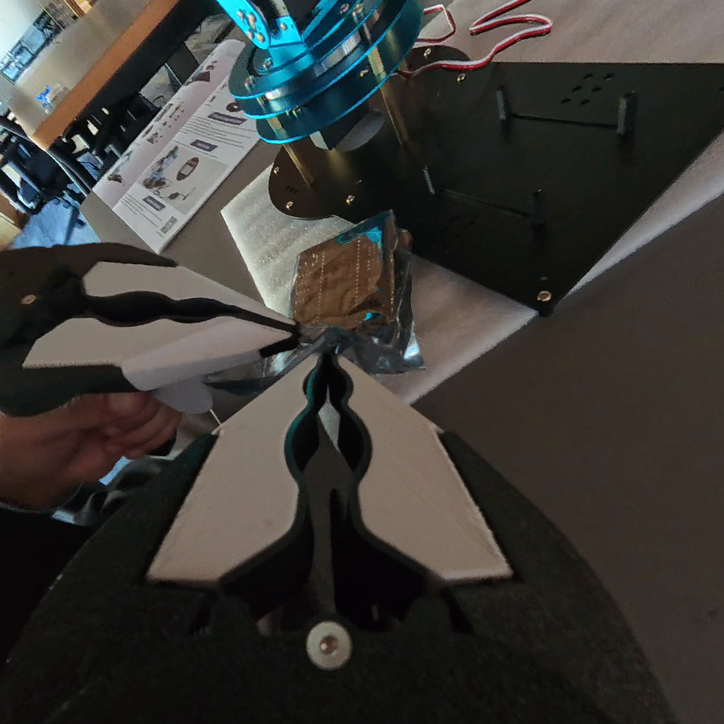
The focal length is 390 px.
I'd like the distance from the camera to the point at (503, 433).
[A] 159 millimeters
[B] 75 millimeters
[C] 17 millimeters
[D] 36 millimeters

[A] 159 millimeters

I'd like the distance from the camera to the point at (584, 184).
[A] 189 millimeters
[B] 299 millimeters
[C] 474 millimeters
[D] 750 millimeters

[A] 189 millimeters

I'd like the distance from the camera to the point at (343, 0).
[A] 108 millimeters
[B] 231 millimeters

[B] 231 millimeters

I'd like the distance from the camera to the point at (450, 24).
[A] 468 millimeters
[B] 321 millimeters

[B] 321 millimeters

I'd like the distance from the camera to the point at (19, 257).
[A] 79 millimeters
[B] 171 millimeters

[B] 171 millimeters

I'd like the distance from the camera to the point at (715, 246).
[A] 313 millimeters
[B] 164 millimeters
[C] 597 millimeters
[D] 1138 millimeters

[B] 164 millimeters

